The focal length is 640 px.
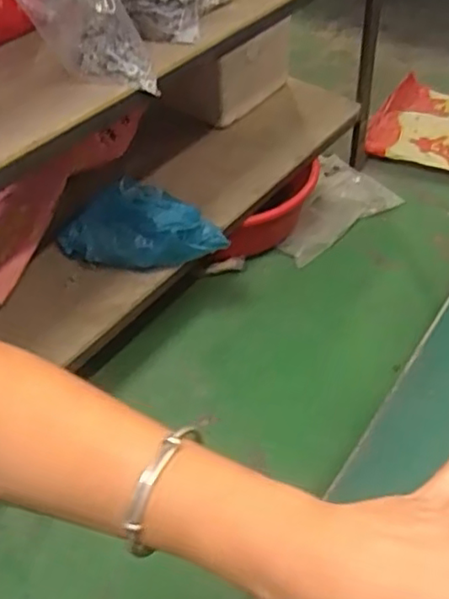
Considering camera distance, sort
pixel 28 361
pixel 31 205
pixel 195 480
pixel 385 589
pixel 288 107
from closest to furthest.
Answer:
pixel 385 589
pixel 195 480
pixel 28 361
pixel 31 205
pixel 288 107

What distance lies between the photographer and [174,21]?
938mm

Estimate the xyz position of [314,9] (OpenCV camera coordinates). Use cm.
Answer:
(29.3, -94.3, 200.3)

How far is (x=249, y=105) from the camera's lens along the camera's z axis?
4.712ft

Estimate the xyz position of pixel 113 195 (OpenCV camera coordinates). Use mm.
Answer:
(-198, -186, 1133)

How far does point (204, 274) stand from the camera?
137.0 cm

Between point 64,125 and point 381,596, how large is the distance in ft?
2.302

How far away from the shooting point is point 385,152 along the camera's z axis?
165.9cm

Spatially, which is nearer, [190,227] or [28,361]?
[28,361]

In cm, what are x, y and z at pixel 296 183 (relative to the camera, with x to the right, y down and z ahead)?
(16.0, -25.7, 138.5)

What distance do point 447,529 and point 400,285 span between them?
1.058 metres

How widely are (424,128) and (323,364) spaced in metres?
0.906

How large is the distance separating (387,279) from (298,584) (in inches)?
43.60

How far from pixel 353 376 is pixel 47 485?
3.157 ft

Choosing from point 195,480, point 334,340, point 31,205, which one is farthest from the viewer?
point 334,340

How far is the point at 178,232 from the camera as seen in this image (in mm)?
1084

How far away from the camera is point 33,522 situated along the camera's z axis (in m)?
1.042

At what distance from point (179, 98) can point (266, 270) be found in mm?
456

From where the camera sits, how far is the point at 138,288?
1.149 m

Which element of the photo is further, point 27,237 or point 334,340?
point 334,340

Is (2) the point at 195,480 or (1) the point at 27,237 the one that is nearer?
(2) the point at 195,480

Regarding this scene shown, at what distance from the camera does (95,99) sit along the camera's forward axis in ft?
2.810

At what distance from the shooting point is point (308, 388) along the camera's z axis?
1.242 metres
